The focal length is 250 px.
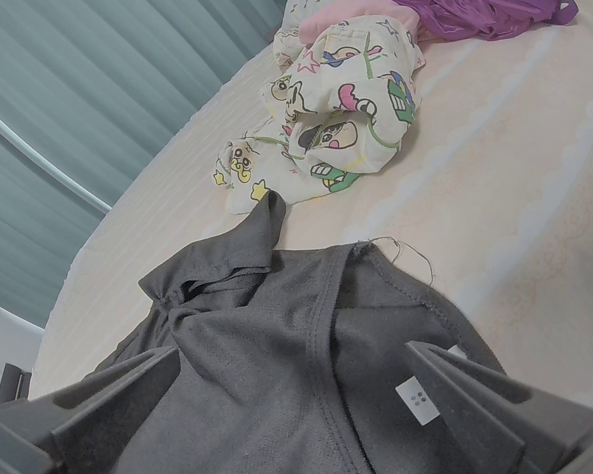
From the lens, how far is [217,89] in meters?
1.239

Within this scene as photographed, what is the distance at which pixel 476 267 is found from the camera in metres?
0.111

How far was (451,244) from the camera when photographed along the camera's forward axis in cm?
12.4

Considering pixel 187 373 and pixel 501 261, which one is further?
pixel 187 373

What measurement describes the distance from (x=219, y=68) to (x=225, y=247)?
143.3 centimetres

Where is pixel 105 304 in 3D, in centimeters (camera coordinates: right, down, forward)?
(-36.1, 13.3, 38.5)

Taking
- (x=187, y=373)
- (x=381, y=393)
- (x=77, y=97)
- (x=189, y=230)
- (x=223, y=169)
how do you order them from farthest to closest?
(x=77, y=97) > (x=189, y=230) > (x=223, y=169) > (x=187, y=373) > (x=381, y=393)

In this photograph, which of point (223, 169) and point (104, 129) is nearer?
point (223, 169)

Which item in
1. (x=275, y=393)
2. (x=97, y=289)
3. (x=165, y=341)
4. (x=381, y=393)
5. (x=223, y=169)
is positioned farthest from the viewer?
(x=97, y=289)

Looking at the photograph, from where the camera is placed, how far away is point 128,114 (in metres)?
1.106

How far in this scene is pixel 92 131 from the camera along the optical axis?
1.058 metres

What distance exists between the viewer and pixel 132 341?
0.793 ft

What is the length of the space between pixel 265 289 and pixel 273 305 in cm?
2.1

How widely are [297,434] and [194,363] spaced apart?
0.297 ft

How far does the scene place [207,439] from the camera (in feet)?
0.410

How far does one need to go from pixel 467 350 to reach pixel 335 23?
28.2 centimetres

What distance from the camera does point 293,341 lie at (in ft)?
0.427

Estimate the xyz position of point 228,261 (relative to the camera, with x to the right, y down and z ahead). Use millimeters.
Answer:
(-50, 19, 178)

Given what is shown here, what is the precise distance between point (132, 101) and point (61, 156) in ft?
1.798

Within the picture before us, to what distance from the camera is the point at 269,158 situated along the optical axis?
236 mm

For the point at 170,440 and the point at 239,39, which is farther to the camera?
the point at 239,39

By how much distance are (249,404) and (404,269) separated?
0.395 feet

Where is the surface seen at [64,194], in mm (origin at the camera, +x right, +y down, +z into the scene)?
(-1445, -256, 1150)
